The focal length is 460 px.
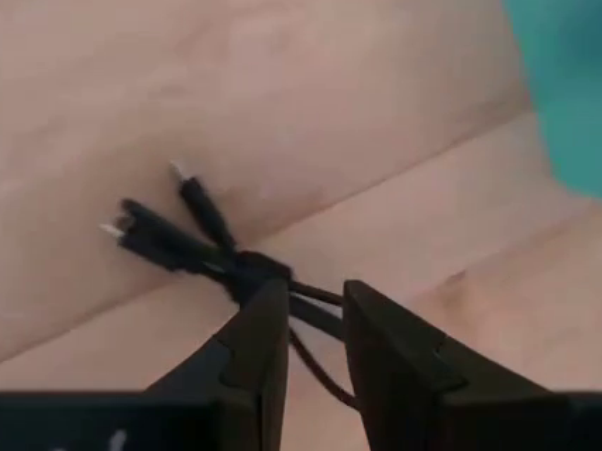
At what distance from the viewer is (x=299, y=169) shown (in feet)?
0.527

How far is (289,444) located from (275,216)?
0.092 m

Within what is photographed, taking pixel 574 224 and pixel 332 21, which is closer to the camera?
pixel 332 21

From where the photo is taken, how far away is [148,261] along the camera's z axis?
15.1cm

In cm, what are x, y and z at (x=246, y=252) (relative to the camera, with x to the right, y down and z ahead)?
(-1.8, 0.9, 14.9)

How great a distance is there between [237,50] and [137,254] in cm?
7.5

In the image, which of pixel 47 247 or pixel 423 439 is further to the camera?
pixel 47 247

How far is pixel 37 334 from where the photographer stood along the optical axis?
0.476 ft

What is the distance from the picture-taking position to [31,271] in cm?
14.1

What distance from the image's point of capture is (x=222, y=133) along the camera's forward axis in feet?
0.494

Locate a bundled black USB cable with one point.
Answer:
(192, 234)

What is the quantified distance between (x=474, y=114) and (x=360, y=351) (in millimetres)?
121

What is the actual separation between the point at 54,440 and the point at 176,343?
130 millimetres

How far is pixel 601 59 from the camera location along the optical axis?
189mm

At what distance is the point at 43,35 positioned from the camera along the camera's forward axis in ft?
0.427

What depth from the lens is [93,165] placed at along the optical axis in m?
0.141

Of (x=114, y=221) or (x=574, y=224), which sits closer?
(x=114, y=221)

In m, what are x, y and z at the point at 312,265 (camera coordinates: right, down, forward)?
(0.004, 0.015, 0.168)
